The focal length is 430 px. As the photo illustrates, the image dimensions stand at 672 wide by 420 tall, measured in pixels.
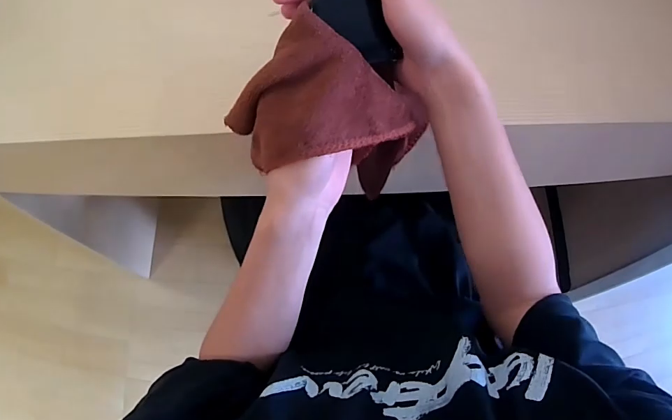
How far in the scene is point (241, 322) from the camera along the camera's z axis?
349 mm

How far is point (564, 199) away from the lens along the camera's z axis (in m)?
1.02

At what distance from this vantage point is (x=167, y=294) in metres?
1.08

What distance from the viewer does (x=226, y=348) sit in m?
0.37

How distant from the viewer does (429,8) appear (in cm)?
25.2

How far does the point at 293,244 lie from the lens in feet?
1.01

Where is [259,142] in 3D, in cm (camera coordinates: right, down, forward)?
(-5.2, -4.6, 29.0)

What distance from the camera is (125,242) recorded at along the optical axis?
3.233 ft

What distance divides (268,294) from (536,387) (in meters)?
0.21

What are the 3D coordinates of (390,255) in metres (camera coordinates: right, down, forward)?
(0.065, 0.054, 0.500)

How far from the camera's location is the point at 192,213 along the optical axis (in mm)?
1139

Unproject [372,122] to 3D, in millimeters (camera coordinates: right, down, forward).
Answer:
(24, -56, 274)

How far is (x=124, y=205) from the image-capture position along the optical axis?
3.109 feet
